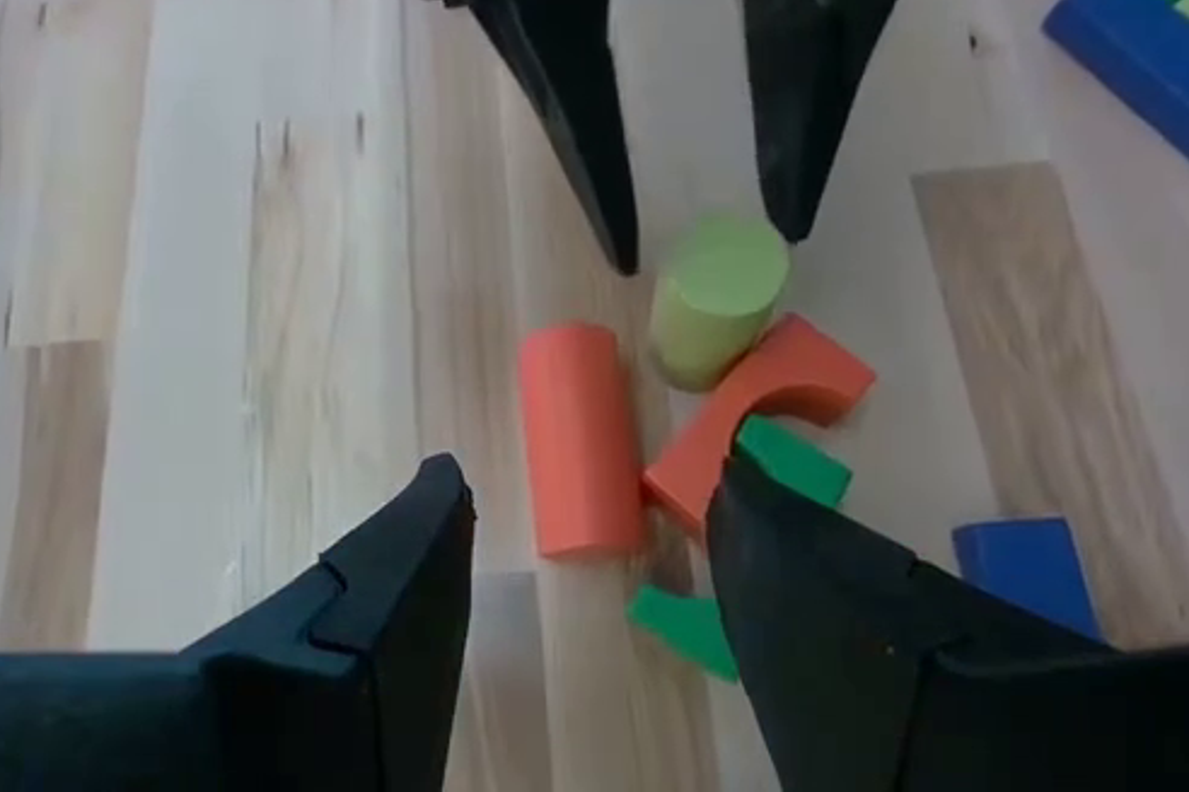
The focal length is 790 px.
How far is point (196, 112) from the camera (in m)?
0.28
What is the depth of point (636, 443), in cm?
23.1
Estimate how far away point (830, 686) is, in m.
0.07
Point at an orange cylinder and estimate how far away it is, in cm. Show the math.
Position in the image: (573, 394)
Endpoints: (568, 324), (594, 557)
Apparent size = √((594 − 568)² + (557 − 324)²) = 234 px
Physical size ≈ 6.2 cm
Depth = focal length × physical size ÷ apparent size = 790 × 6.2 ÷ 234 = 20.9 cm
